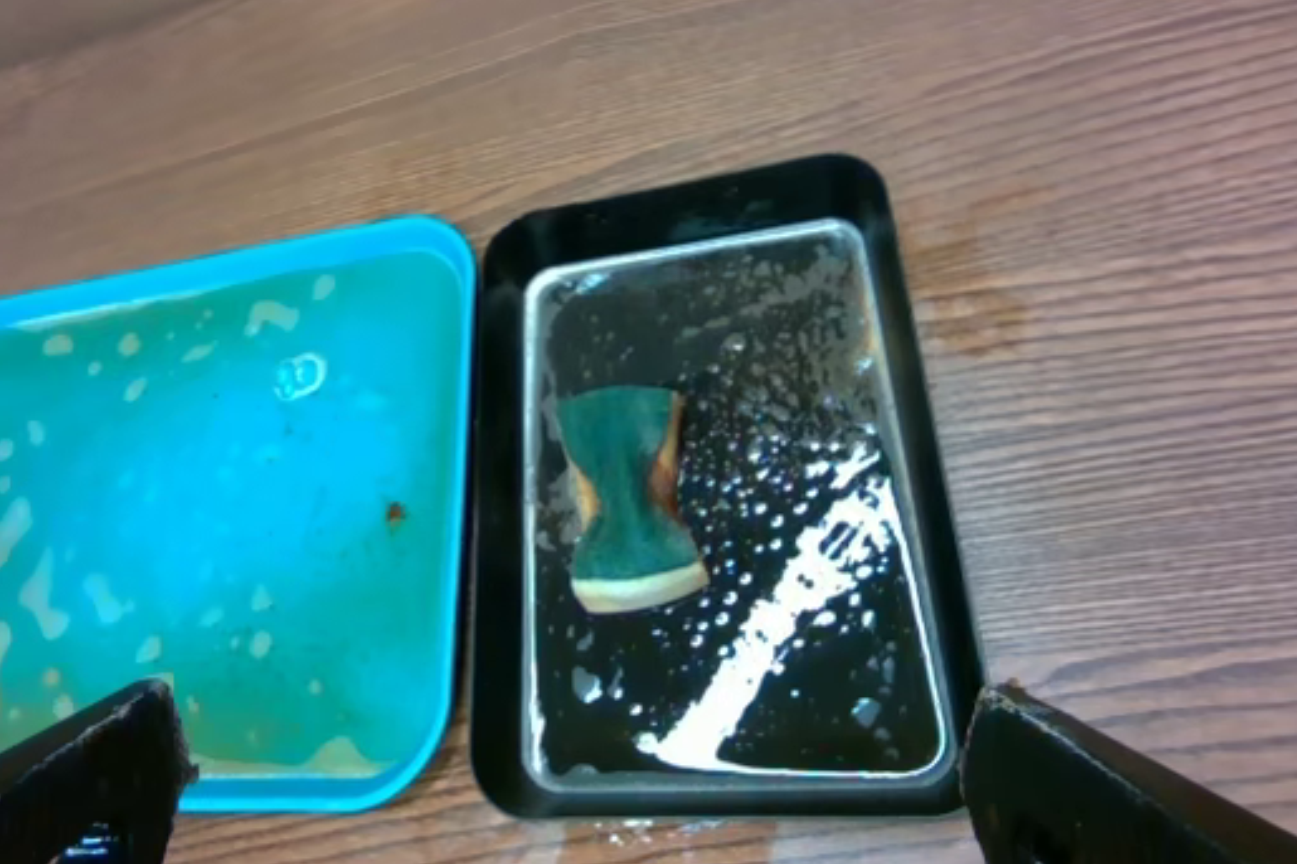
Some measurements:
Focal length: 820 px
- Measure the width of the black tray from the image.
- 200 mm
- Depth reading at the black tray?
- 403 mm
